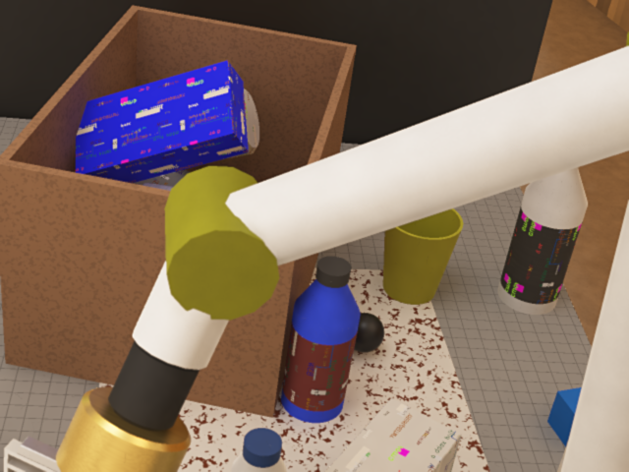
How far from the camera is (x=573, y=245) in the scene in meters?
1.11

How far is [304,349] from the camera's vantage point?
914 mm

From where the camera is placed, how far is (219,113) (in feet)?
3.21

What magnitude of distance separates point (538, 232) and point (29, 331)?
0.53 m

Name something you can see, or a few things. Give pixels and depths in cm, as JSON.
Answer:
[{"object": "bottle", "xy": [543, 243], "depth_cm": 109.4}, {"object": "box", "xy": [164, 126], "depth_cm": 99.3}]

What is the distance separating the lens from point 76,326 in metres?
0.93

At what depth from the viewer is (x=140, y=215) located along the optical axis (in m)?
0.86

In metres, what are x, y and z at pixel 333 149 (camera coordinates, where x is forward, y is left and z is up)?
(1.099, -0.021, 0.092)

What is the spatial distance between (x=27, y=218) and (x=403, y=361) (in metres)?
0.40

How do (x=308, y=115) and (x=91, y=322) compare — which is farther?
(x=308, y=115)

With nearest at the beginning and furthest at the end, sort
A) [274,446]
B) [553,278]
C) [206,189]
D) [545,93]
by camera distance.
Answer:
[545,93] < [206,189] < [274,446] < [553,278]

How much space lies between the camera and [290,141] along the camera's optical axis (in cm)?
121.9

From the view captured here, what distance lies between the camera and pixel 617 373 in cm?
55.1

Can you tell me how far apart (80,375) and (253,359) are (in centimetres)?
17.3

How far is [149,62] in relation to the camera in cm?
119.2

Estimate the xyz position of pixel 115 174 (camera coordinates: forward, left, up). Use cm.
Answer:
(100.9, 19.6, 6.1)

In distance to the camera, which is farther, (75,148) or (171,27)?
(171,27)

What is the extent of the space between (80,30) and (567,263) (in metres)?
0.68
